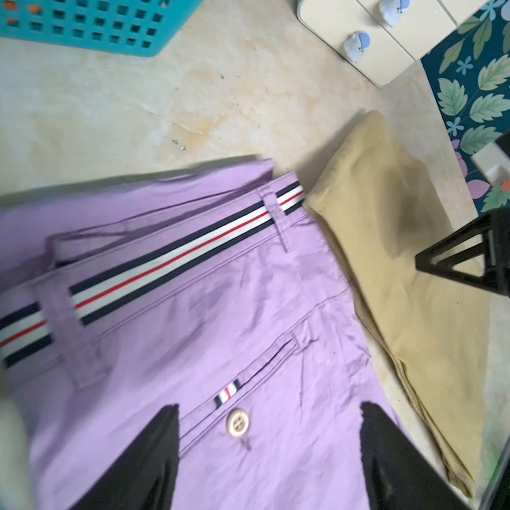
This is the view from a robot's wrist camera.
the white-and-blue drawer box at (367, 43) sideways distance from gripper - right 115 mm
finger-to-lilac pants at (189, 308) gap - 99 mm
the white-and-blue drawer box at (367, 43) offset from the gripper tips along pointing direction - 378 mm
